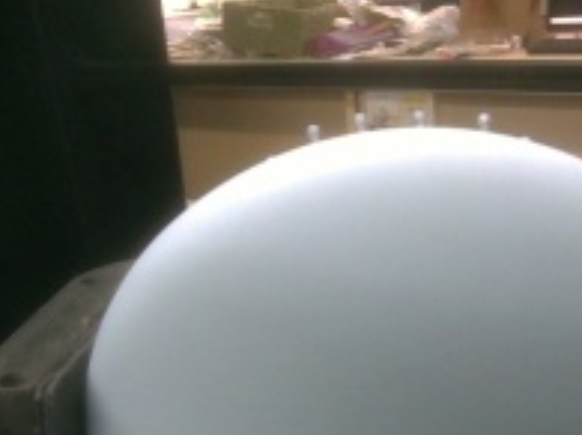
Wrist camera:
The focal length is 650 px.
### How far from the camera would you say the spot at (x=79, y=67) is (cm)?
Approx. 131.1 cm

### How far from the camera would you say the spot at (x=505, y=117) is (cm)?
Approx. 146.6 cm

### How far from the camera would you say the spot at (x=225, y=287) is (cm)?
Approx. 7.0 cm

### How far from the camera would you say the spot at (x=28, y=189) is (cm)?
Approx. 135.2 cm

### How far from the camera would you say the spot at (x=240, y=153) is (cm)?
Approx. 188.0 cm

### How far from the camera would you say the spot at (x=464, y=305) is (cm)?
Approx. 6.4 cm

